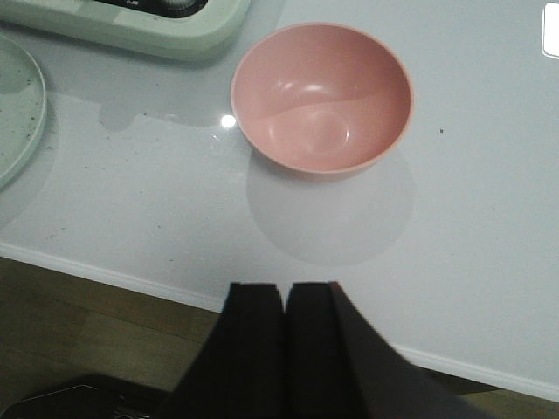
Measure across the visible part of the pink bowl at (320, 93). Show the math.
Real size: about 13.4 cm
Edge pixels: (231, 98), (411, 98)
Apparent size = 411 - 231 = 180 px
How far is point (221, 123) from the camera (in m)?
0.38
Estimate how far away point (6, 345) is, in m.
1.04
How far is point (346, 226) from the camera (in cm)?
33.5
